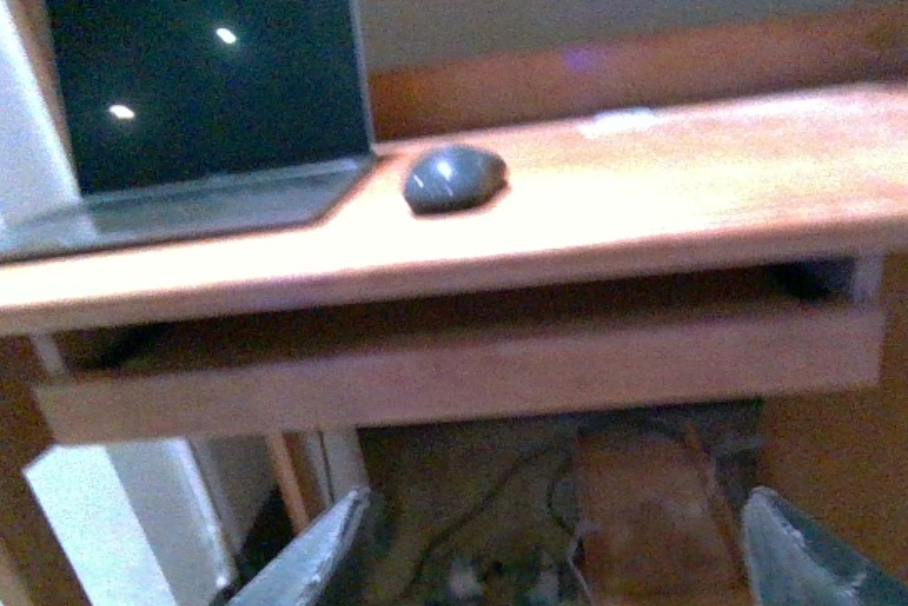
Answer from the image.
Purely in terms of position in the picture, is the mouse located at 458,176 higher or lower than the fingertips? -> higher
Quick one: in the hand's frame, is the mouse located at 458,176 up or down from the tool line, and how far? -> down: 46mm
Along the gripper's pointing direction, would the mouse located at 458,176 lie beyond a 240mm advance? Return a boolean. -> true
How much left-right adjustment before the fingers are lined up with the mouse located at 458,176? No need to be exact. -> left: 36mm
